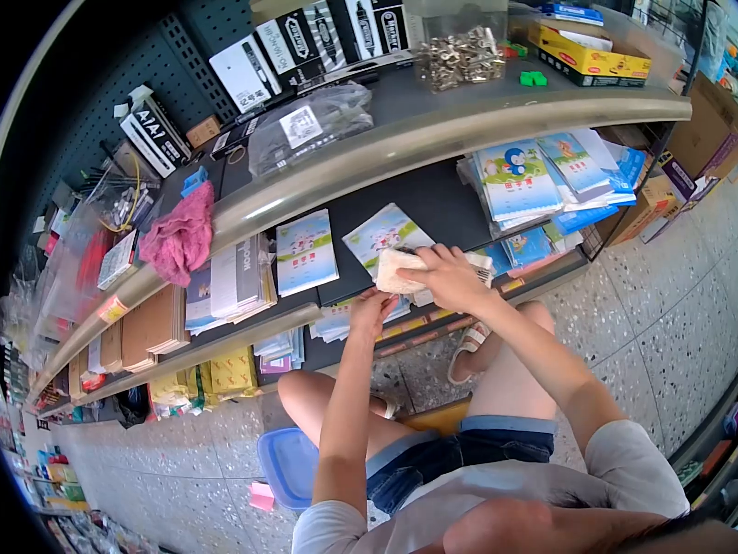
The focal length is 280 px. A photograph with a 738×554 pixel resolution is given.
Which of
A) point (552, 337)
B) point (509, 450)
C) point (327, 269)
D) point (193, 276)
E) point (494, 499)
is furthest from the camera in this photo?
point (193, 276)

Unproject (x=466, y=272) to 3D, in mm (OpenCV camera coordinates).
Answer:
(148, -8, 413)

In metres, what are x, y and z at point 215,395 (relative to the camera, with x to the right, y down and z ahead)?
(-0.631, 0.465, 0.951)

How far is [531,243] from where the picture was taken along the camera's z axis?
2.908 ft

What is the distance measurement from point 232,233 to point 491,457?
55.9 centimetres

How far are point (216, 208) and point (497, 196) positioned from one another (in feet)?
1.689

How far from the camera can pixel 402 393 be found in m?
1.015

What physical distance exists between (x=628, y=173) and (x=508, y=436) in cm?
72.5

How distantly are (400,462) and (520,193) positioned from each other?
60.0cm

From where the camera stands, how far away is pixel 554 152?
20.52 inches

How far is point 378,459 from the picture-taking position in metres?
0.477

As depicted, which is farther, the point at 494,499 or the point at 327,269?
the point at 327,269

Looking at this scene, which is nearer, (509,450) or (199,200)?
(199,200)

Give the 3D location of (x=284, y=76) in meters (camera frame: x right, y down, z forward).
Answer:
(-0.146, -0.319, 0.358)

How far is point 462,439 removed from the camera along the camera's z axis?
0.477 metres

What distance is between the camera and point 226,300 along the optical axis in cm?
56.6

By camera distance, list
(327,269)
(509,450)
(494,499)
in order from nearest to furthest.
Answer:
(494,499)
(509,450)
(327,269)

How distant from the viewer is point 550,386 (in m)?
0.314

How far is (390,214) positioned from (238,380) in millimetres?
850

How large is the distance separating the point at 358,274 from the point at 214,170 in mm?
353

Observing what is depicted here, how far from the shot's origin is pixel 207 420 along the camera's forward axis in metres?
1.112

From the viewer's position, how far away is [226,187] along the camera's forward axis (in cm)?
33.0
